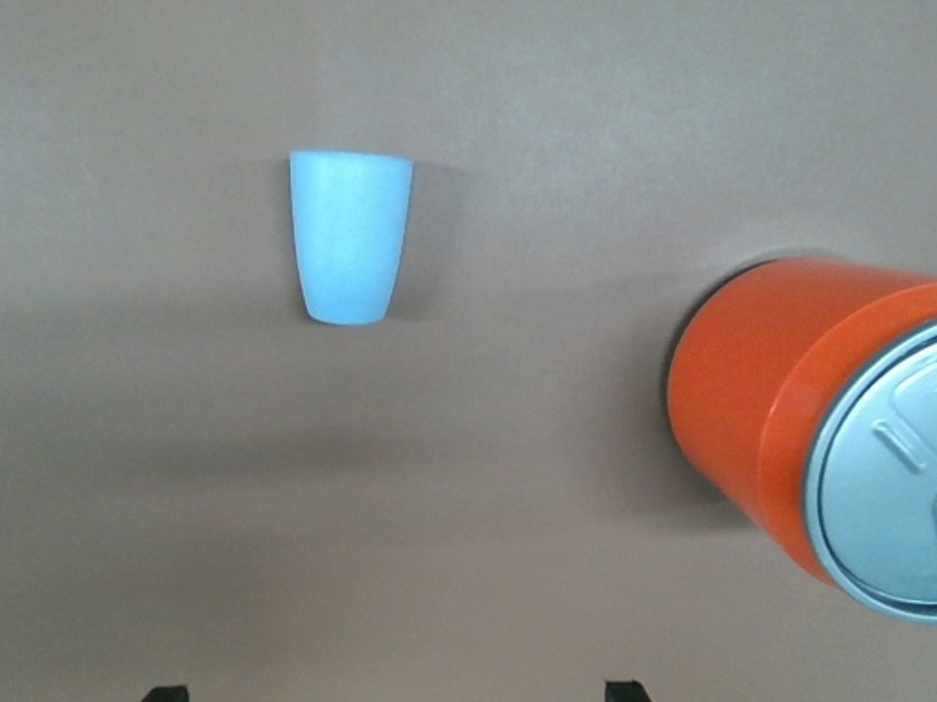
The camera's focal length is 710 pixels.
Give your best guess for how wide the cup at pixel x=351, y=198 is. Around 7.0 cm across.
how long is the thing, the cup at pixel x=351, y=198 I'd say 10.7 cm.
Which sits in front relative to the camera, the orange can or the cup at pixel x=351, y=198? Going with the orange can.
